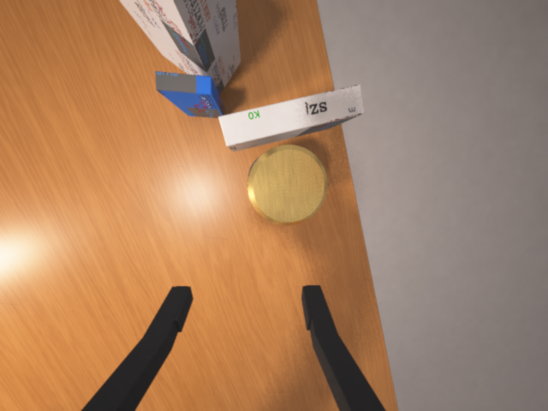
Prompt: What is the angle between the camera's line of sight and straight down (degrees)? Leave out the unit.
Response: 13

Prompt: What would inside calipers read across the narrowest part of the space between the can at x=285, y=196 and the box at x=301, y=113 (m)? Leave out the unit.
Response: 0.012

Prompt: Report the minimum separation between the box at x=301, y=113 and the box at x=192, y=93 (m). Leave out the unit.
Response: 0.016

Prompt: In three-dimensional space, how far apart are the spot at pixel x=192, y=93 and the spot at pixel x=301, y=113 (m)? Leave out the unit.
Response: 0.095

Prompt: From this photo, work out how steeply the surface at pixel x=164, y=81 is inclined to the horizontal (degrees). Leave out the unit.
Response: 0

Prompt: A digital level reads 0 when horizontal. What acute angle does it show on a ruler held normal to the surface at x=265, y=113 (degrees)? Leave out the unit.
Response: 90

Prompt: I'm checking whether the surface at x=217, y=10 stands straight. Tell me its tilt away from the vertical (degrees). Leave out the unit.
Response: 0

